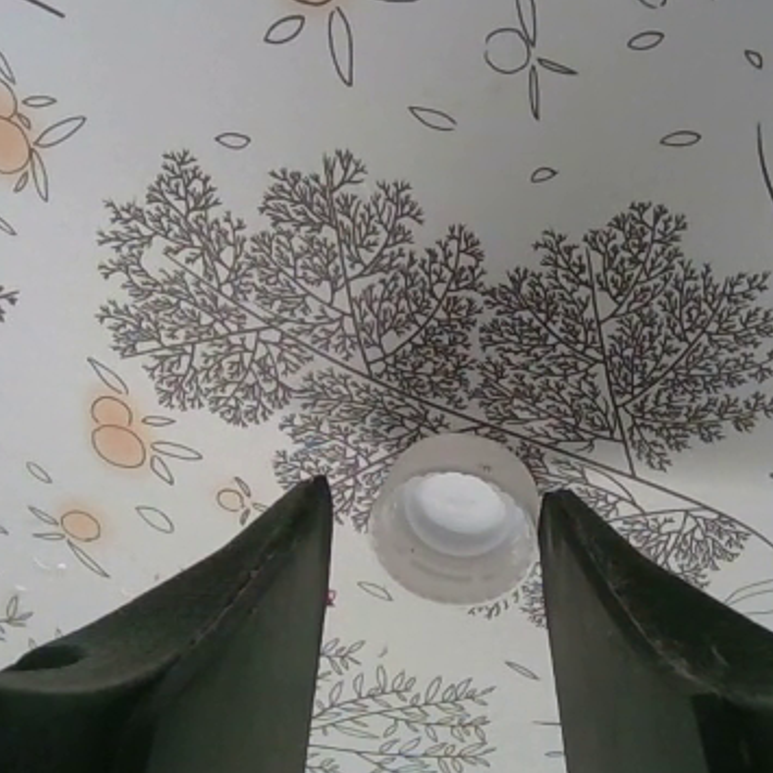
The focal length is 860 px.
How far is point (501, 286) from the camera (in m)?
0.146
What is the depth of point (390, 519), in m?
0.155
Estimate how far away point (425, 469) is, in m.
0.155
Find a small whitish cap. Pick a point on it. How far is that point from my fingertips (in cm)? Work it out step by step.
Where the fingertips would meet: at (434, 503), depth ≈ 14.9 cm
Small whitish cap: at (456, 517), depth ≈ 15.5 cm
Ahead = object depth - fingertip depth = 15.5 - 14.9 = 0.6 cm
Right of the fingertips ≈ 0.4 cm
Down from the fingertips ≈ 0.3 cm
Total distance = sqrt(ahead^2 + right^2 + down^2) = sqrt(0.6^2 + 0.4^2 + 0.3^2) = 0.8 cm
